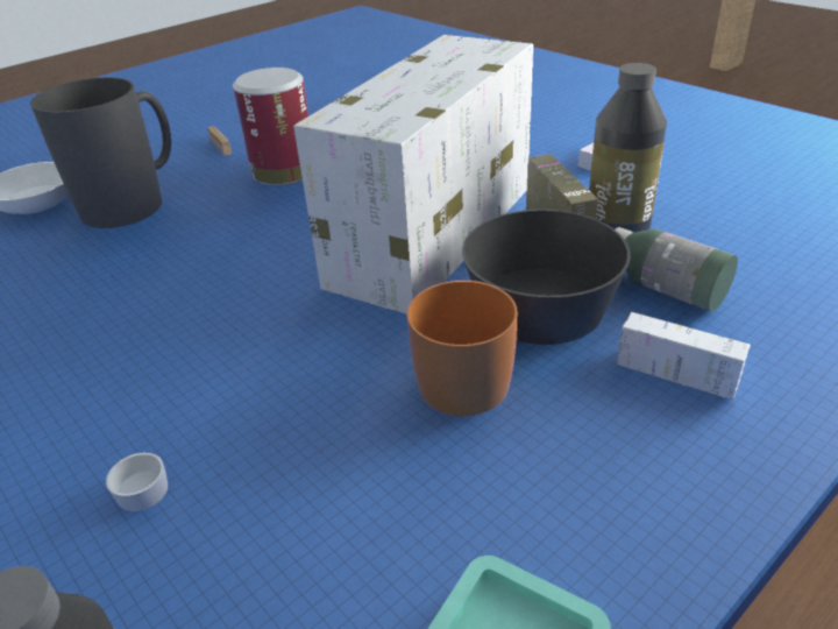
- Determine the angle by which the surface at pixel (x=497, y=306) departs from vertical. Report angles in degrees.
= 1
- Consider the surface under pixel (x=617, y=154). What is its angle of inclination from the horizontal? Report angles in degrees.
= 90
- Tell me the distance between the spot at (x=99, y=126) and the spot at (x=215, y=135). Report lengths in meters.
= 0.21
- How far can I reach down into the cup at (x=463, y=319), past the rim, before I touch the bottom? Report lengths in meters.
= 0.06
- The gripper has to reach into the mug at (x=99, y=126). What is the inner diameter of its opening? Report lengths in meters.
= 0.09
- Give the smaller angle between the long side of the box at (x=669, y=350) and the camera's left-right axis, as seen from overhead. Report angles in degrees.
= 31
